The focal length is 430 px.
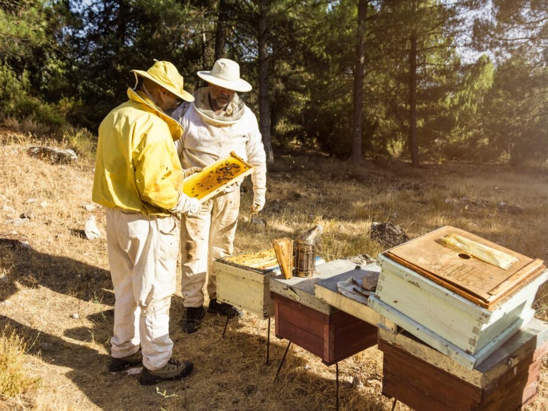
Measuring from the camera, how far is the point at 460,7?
1531cm

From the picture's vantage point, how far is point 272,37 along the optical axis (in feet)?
45.1

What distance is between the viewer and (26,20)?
37.7 ft

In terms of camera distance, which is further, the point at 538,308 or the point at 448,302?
the point at 538,308

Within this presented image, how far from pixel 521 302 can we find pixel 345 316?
1.14 m

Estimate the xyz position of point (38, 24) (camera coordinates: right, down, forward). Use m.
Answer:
(-6.67, -5.13, 12.23)

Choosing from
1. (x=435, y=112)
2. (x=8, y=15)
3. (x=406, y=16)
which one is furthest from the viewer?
(x=435, y=112)

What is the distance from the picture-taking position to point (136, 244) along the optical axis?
10.3ft

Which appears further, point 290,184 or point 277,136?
point 277,136

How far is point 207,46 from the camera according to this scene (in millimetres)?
15651

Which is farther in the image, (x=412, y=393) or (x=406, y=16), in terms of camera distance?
(x=406, y=16)

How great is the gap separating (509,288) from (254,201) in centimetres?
292

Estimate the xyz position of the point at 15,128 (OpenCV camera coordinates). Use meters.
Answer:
(-7.03, -2.09, 11.77)

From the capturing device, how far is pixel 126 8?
15.4m

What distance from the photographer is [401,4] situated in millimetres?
14690

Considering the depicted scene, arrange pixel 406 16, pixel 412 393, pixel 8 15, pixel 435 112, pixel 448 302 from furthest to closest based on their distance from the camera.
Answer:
pixel 435 112 → pixel 406 16 → pixel 8 15 → pixel 412 393 → pixel 448 302

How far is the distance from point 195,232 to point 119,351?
124 centimetres

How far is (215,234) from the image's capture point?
446cm

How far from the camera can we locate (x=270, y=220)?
8293mm

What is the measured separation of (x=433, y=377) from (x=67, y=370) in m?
2.94

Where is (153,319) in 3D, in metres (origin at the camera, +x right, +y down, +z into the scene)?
(-0.91, 0.87, 3.26)

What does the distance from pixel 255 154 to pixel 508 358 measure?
9.90 ft

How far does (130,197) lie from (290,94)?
14875 mm
